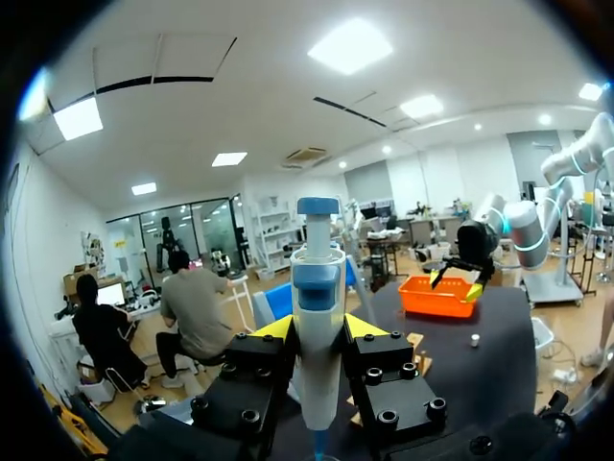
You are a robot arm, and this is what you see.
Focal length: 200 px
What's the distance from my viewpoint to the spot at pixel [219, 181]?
About 15.5 feet.
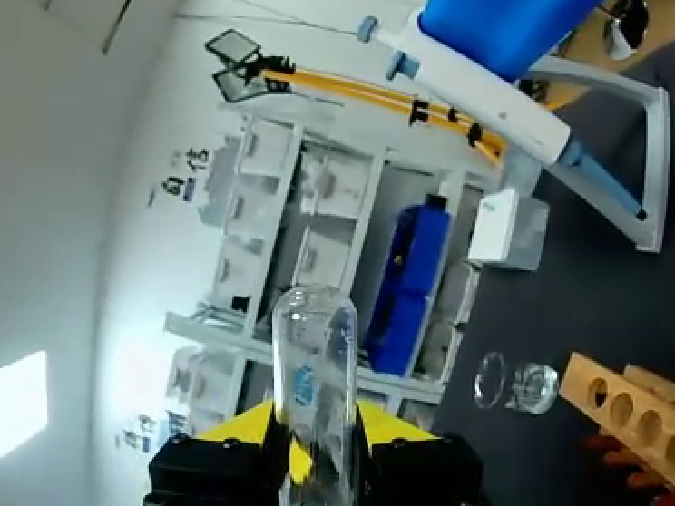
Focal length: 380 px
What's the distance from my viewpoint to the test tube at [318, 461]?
About 0.3 feet.
